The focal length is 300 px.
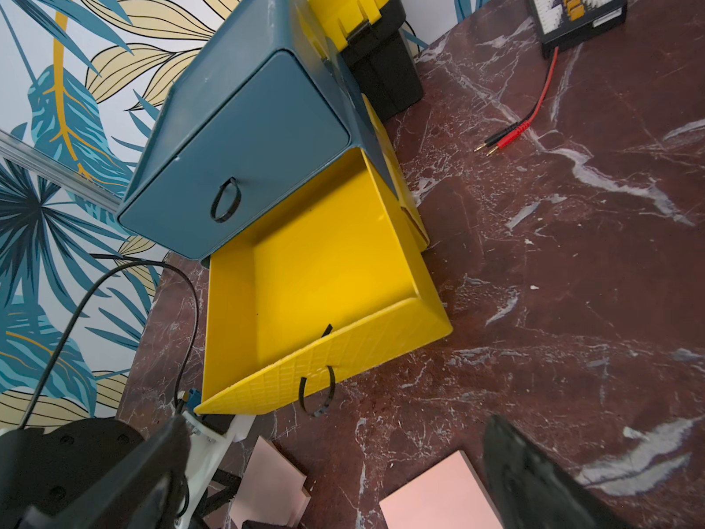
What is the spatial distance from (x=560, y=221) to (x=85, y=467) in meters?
0.363

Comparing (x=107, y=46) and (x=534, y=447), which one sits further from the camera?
(x=107, y=46)

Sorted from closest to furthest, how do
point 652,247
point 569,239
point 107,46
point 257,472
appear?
point 652,247
point 569,239
point 257,472
point 107,46

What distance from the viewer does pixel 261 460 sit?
31.9cm

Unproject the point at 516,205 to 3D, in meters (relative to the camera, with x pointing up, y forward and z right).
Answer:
(0.053, 0.292, 0.154)

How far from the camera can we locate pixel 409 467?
0.250 meters

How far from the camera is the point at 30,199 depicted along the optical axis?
1.977 ft

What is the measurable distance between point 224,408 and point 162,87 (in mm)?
575

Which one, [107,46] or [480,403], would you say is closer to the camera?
[480,403]

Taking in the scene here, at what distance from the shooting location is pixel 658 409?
192 mm

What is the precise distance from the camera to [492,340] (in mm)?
255

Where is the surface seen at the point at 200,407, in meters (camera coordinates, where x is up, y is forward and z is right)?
(-0.103, 0.225, -0.119)

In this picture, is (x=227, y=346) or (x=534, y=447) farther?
(x=227, y=346)

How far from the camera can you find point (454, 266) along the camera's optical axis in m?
0.301

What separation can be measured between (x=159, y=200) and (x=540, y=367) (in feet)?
1.022

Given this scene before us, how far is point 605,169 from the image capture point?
10.32 inches

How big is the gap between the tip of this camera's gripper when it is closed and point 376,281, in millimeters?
169

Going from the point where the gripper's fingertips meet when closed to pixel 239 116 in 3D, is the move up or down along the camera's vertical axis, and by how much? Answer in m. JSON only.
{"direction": "up", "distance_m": 0.136}

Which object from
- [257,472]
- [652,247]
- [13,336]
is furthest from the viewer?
[13,336]

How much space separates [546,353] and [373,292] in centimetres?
13.5

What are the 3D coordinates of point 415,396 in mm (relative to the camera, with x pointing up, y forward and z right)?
(-110, 270, 55)

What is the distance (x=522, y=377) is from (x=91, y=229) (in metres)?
0.908

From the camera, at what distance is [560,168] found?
0.282 m

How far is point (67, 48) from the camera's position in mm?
472

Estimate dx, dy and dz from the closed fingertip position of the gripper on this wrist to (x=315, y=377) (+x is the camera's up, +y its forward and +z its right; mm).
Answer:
(-29, 124, -22)

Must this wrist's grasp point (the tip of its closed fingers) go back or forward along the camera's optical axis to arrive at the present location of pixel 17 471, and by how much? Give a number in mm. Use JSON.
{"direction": "forward", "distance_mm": 35}

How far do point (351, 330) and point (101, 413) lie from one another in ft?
2.433
